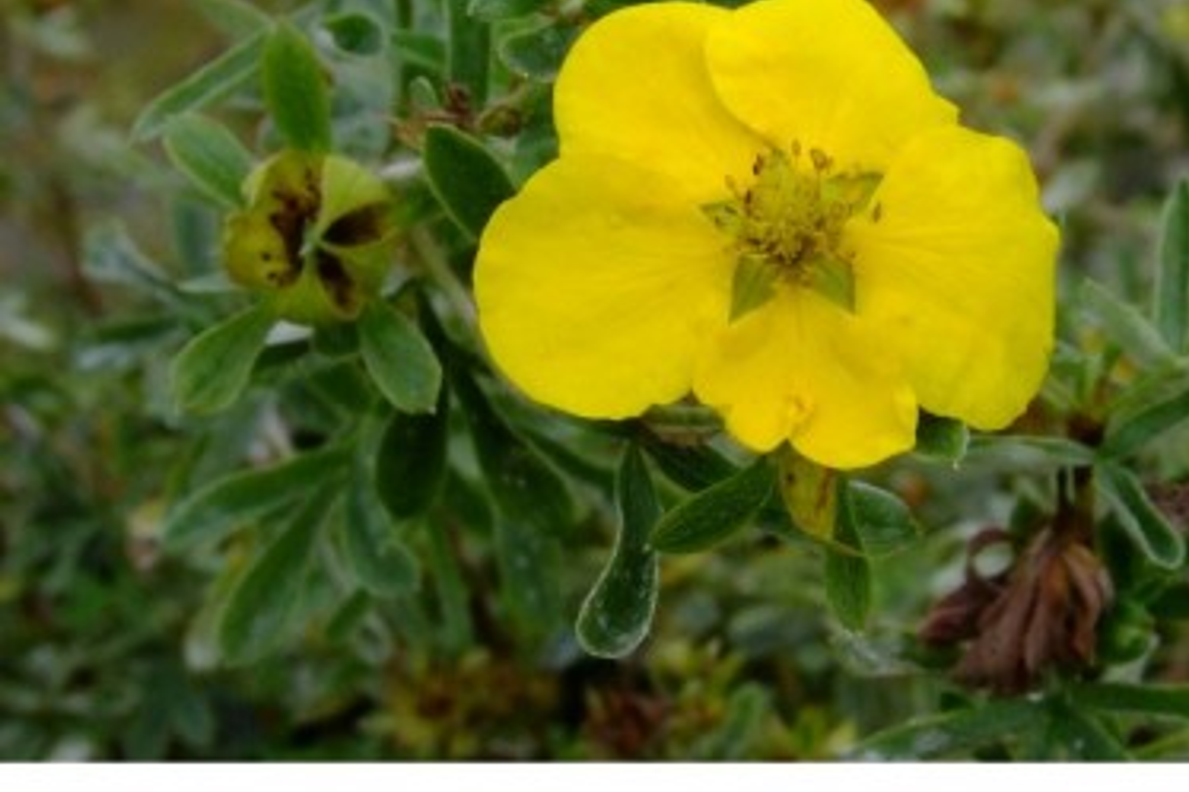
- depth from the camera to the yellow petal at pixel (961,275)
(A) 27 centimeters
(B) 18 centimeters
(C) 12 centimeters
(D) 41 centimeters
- (B)
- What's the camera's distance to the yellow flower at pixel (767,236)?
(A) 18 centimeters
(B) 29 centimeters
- (A)
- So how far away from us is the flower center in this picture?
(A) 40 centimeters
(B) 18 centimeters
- (B)
